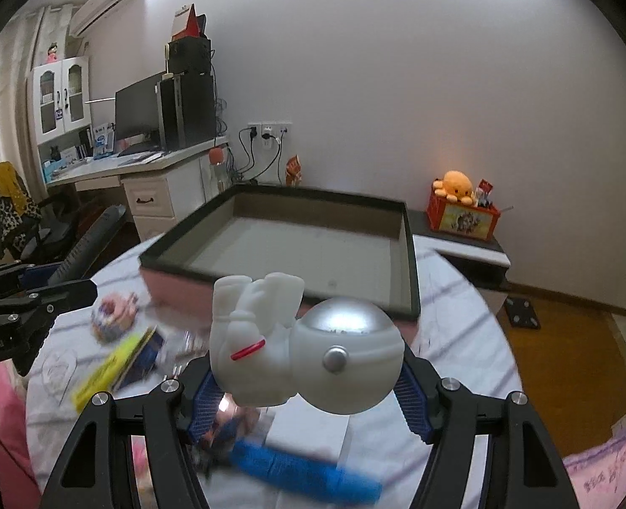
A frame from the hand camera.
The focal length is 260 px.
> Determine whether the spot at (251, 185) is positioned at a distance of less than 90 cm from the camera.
yes
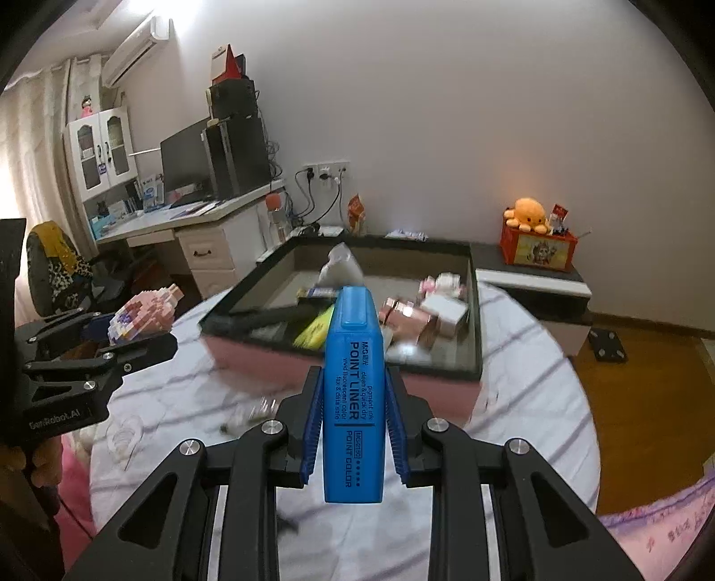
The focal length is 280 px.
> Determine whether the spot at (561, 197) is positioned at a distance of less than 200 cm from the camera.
yes
